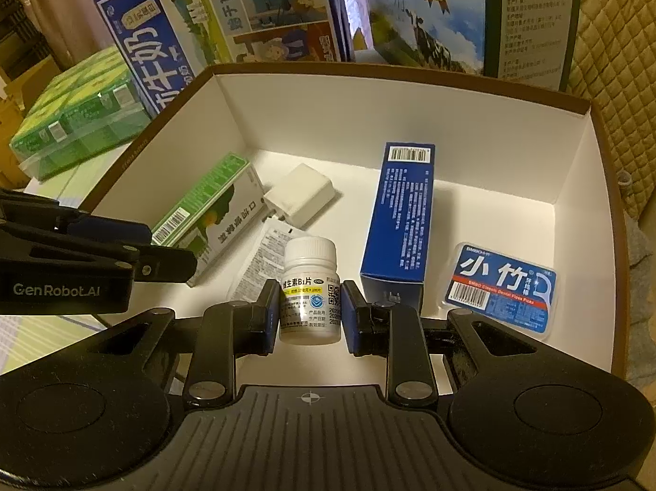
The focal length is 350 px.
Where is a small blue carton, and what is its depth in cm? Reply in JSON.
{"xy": [393, 268], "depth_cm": 20.4}
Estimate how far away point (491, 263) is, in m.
0.222
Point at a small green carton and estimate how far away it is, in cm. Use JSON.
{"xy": [225, 200], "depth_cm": 29.9}
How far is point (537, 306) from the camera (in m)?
0.193
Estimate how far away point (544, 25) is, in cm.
22.9
